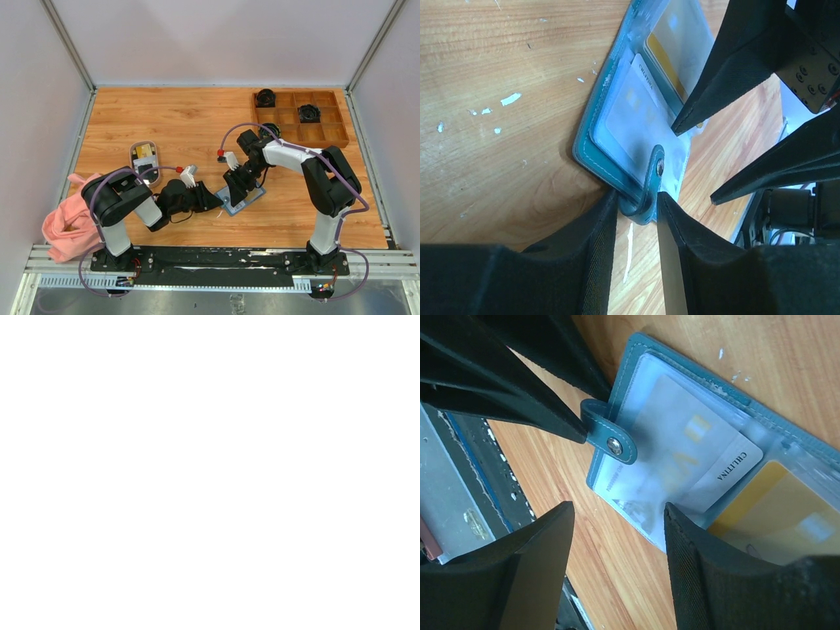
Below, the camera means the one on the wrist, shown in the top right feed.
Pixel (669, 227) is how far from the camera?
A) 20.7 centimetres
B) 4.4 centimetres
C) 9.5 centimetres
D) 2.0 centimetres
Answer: C)
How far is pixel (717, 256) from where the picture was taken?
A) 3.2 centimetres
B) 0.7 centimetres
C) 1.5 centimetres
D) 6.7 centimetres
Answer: D)
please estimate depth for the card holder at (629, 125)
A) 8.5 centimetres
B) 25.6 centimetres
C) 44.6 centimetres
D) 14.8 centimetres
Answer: D)
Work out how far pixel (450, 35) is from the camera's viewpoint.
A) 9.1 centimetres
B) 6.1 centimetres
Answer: A)
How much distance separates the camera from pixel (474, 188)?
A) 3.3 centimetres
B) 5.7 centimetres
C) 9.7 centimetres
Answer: C)
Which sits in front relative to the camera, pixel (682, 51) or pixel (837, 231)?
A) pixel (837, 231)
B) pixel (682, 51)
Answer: B)
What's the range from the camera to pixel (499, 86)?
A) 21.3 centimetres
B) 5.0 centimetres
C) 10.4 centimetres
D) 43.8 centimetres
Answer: C)
